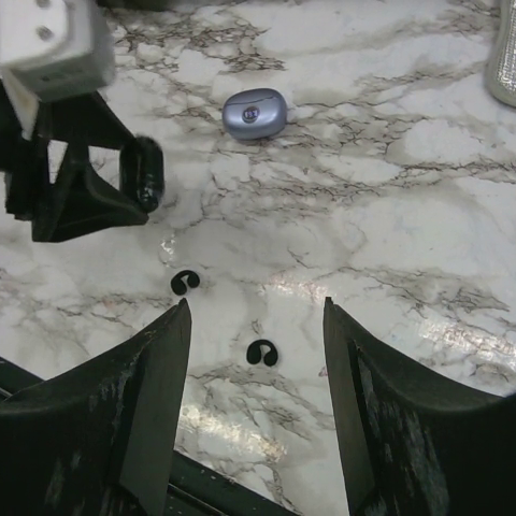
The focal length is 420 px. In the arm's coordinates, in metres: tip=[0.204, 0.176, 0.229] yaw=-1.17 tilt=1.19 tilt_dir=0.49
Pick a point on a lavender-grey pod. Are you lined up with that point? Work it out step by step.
Lavender-grey pod: pixel (255, 113)
Spot straight below the gripper: (326, 359)
Error right in the image ≈ -0.051 m
Error up in the image ≈ 0.223 m
Image right, in the arm's axes = (cos(yaw), sin(yaw)) = (cos(-1.17), sin(-1.17)) = (0.390, -0.921)
Image up, in the arm's axes = (-sin(yaw), cos(yaw)) = (0.921, 0.390)
Move = error right * image right + error up * image up = -0.051 * (0.390, -0.921) + 0.223 * (0.921, 0.390) = (0.185, 0.134) m
Goal = tip + move = (0.204, 0.176) + (0.185, 0.134) = (0.389, 0.310) m
Distance to move = sqrt(0.185^2 + 0.134^2) = 0.228 m
Lined up (within 0.02 m)? 0.228 >= 0.02, so no
